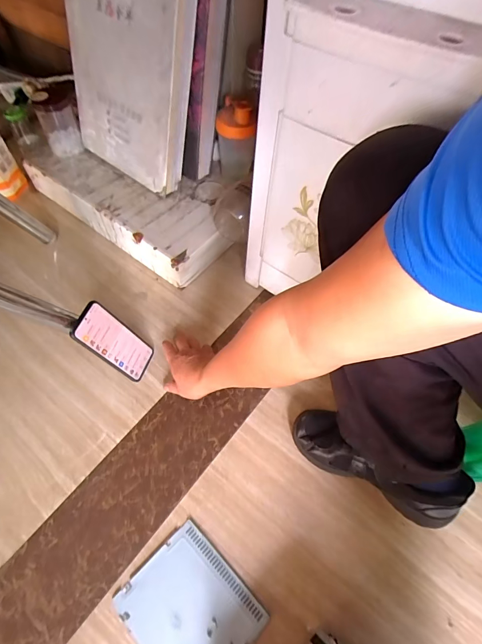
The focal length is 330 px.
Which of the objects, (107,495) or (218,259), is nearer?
(107,495)

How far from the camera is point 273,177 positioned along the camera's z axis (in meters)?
0.523

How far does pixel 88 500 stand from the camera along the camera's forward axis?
20.82 inches

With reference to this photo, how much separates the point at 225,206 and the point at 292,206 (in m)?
0.188

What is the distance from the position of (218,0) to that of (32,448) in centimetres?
87.2

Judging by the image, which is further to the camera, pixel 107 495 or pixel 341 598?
pixel 107 495

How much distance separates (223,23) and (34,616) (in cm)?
106.5

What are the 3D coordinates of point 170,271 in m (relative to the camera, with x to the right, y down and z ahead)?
(-0.158, -0.106, 0.731)

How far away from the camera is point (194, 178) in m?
0.836

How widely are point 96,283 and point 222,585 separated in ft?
2.122

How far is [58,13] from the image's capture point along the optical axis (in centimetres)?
110.0

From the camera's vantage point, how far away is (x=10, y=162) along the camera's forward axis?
2.803 ft

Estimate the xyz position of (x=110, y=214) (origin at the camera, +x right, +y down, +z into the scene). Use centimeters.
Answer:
(-29.5, -23.6, 75.0)

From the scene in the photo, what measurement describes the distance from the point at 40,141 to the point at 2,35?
31.39 inches

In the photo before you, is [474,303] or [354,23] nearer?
[474,303]

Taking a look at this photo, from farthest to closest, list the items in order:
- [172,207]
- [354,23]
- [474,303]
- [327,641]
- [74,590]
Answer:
1. [172,207]
2. [74,590]
3. [327,641]
4. [354,23]
5. [474,303]

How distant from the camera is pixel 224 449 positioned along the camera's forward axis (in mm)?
580

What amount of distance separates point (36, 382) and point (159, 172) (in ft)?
1.670

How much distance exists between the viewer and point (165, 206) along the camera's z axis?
78.3 centimetres

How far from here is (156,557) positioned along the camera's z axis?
19.31 inches

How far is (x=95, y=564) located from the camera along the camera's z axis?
1.587 feet

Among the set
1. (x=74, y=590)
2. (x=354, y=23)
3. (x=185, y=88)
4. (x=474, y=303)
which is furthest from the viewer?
(x=185, y=88)

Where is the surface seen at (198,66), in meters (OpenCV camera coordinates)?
(-0.084, -0.469, 0.655)
